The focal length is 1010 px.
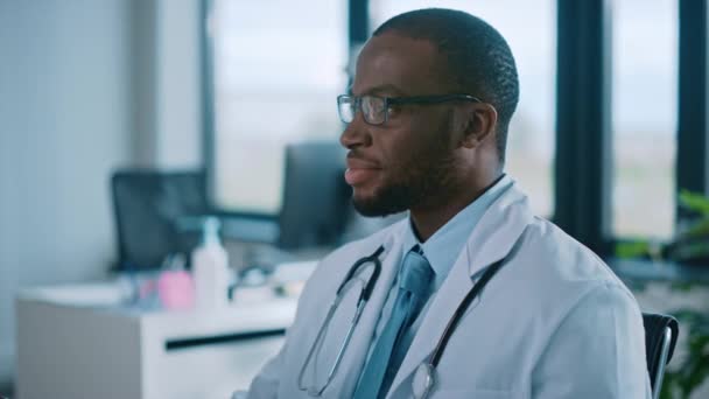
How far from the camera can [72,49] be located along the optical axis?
5.23 m

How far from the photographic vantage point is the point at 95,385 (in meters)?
2.49

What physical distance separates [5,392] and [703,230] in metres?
3.33

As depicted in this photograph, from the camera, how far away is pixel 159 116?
17.7 ft

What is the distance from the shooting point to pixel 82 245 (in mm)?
5305

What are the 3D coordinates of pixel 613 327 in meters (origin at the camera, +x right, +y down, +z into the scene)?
(0.33, 0.16, 1.29)

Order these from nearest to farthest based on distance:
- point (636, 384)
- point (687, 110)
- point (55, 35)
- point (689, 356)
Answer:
point (636, 384) → point (689, 356) → point (687, 110) → point (55, 35)

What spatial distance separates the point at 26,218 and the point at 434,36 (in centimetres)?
403

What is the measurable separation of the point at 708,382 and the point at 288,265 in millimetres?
1310

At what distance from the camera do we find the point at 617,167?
3.63 m

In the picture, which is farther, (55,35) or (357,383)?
(55,35)

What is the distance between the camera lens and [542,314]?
4.28 ft

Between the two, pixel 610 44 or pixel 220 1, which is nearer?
pixel 610 44

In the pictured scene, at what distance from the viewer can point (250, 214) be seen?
537 cm

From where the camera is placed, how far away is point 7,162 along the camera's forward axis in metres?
4.98

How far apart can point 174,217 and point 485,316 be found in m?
3.02

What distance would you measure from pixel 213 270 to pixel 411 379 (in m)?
1.23

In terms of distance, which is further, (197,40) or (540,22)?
(197,40)

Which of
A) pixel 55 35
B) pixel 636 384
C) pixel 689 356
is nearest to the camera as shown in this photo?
pixel 636 384

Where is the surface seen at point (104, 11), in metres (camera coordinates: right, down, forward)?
(-1.32, -1.00, 5.35)

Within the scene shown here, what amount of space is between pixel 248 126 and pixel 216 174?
1.27 ft

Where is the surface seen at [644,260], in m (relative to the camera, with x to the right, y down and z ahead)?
(1.01, 0.21, 3.53)

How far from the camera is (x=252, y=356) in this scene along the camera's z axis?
2580 millimetres
